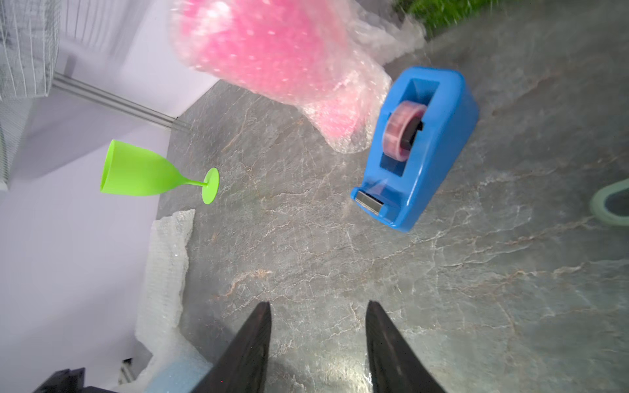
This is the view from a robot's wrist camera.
Where's the bubble wrap at [289, 49] relative to the claw, left or right?
Looks like left.
what sideways move puts the gripper in line with the blue tape dispenser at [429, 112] in centimeters?
Approximately 7.8 cm right.
To point directly at the blue tape dispenser, which way does the arm need to shift in the wrist camera view, upward or downward?
Direction: up.
What is the depth gap between the gripper fingertips and the bubble wrap at [289, 49], along the approach direction only in centimeters?
The bubble wrap at [289, 49]: 9.8 cm.
How much higher or lower than the tool line is the bubble wrap at [289, 49], as seen by the wrist camera in centimeters?
Estimate: 10.0 cm up.
